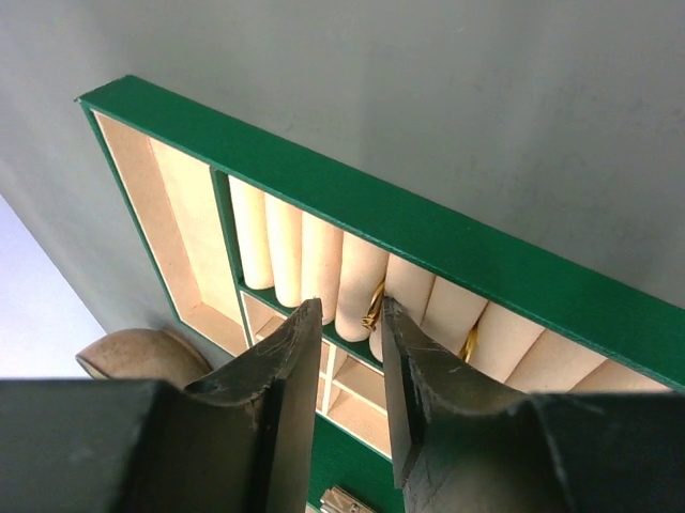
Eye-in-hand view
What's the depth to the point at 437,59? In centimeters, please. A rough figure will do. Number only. 10
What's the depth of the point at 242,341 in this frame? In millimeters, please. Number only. 257
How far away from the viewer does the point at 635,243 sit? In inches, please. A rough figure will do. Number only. 4
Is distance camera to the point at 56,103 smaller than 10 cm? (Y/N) N
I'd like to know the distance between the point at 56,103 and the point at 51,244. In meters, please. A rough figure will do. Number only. 0.27
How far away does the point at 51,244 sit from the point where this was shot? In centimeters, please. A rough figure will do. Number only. 43
